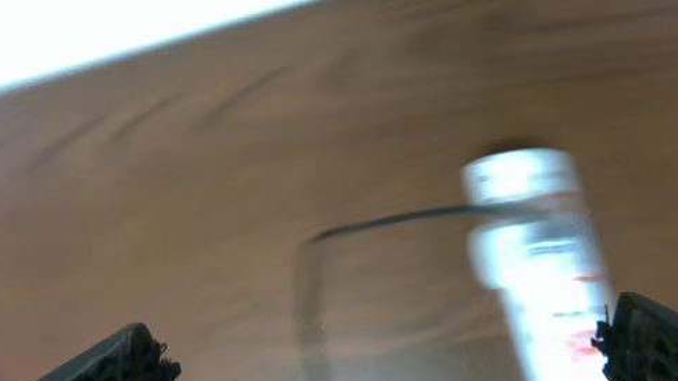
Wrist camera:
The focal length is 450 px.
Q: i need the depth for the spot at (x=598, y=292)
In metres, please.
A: 0.362
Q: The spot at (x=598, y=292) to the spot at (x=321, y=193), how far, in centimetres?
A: 25.3
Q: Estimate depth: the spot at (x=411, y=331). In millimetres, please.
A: 385
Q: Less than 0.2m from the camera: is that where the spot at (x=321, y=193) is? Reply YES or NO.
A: NO.
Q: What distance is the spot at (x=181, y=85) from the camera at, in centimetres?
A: 47.9
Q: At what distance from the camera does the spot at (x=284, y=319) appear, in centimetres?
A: 41.0
